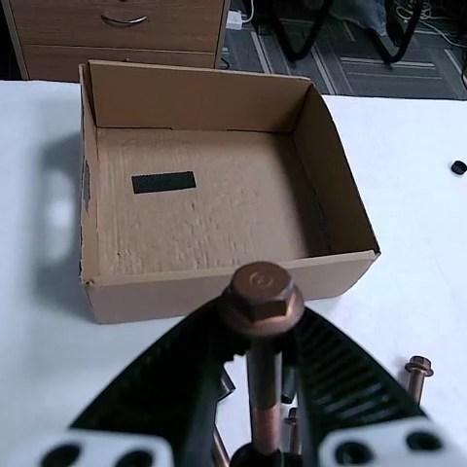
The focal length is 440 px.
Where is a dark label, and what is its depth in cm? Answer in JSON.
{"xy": [163, 182], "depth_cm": 36.1}
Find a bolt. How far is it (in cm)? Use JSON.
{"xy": [264, 289], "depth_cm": 11.3}
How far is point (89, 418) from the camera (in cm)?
8.2
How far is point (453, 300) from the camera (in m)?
0.374
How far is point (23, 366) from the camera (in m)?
0.266
